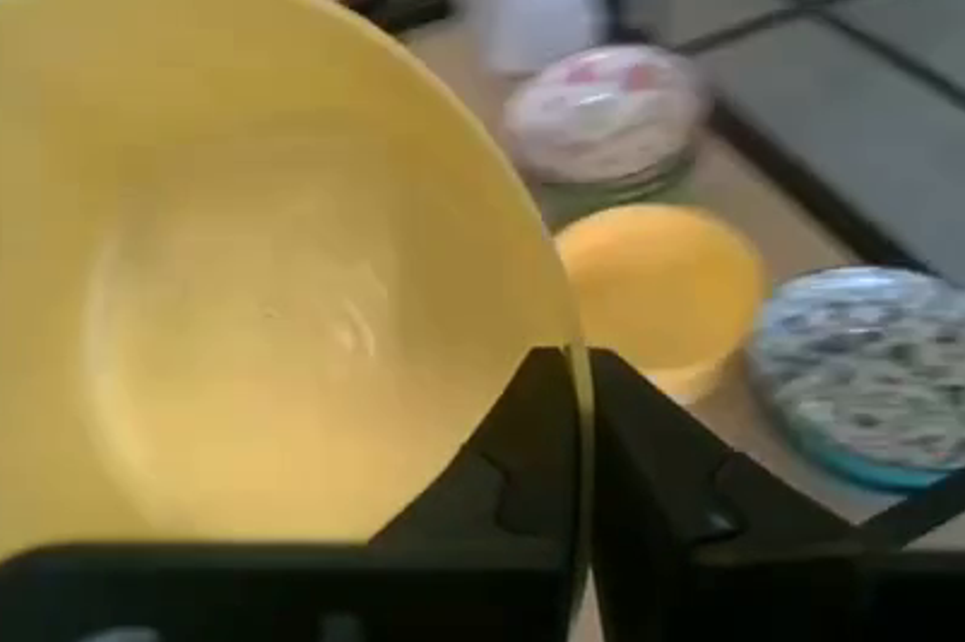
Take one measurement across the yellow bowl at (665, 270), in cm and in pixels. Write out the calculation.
Actual span ≈ 10.9 cm
Edges: (568, 227), (743, 338)
Apparent span = √((743 - 568)² + (338 - 227)²) = 207 px
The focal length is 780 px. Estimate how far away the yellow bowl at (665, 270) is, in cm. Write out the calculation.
Depth = focal length · actual span / apparent span = 780 · 10.9 / 207 = 41.1 cm
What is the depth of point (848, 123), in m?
1.840
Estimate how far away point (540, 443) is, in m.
0.075
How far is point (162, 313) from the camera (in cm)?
15.0
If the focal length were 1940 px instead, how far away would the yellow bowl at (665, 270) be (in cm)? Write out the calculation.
Depth = focal length · actual span / apparent span = 1940 · 10.9 / 207 = 102.2 cm
